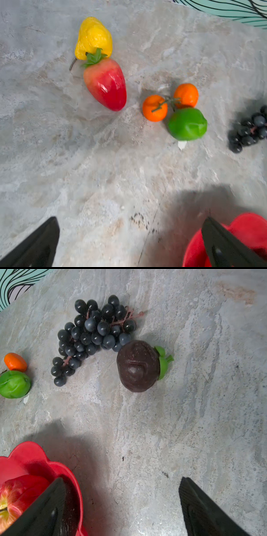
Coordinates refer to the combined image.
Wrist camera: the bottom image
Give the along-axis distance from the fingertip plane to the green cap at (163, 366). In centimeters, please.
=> 11.5 cm.
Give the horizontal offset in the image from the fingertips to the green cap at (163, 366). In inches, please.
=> 2.1 in to the right.
